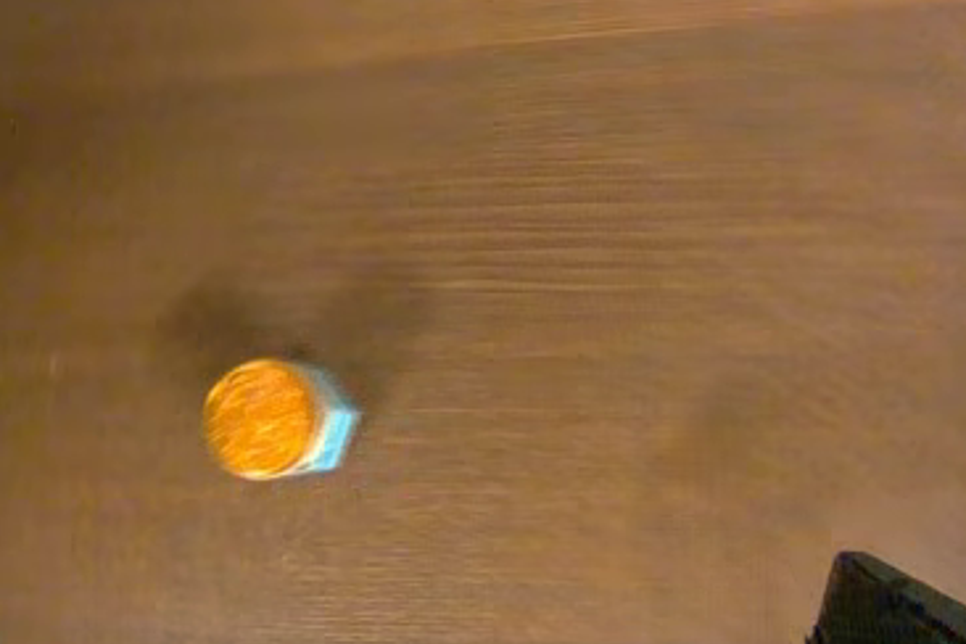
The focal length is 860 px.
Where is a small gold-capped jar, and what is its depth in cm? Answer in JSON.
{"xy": [278, 407], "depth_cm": 30.4}
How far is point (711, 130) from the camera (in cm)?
33.4
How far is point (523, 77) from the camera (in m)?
0.357
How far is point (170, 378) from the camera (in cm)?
36.8
